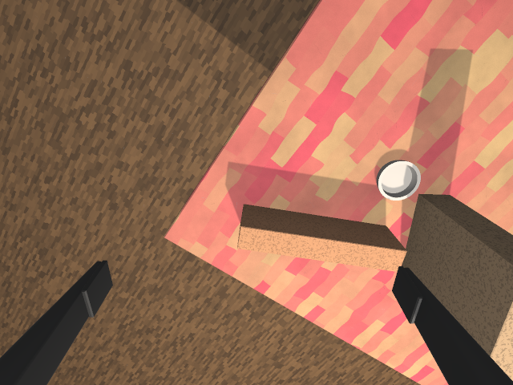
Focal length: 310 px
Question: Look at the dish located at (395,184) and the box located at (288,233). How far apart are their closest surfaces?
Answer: About 5 centimetres

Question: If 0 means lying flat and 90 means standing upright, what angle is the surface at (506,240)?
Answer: About 90 deg

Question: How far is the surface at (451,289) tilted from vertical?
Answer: About 0 deg

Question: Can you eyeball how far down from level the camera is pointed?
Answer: About 69 deg

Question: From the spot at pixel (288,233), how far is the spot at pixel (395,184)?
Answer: About 17 centimetres

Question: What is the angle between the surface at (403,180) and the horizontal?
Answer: About 0 deg

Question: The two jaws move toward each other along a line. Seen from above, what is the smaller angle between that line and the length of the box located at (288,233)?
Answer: About 8 deg

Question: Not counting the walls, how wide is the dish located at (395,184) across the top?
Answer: About 5 centimetres

